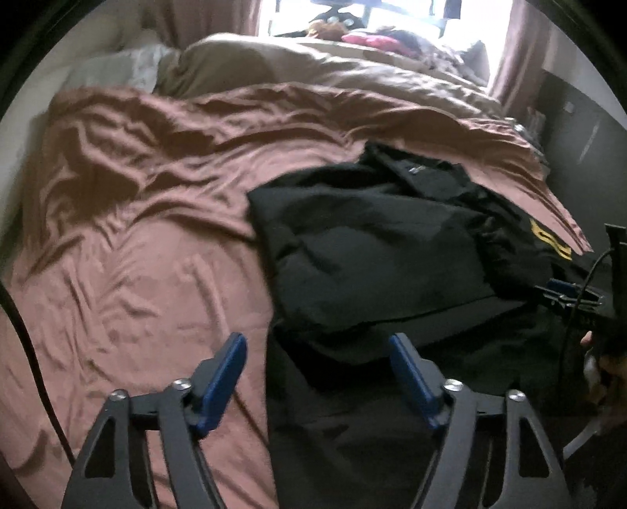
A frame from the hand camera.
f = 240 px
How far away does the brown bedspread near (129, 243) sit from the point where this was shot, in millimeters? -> around 260 mm
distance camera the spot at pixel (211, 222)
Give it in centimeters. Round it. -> around 28 cm
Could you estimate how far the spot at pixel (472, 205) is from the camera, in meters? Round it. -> around 0.35 m
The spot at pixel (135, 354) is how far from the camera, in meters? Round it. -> around 0.18 m
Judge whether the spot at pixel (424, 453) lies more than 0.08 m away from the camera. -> yes
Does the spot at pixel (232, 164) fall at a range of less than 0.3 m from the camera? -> no
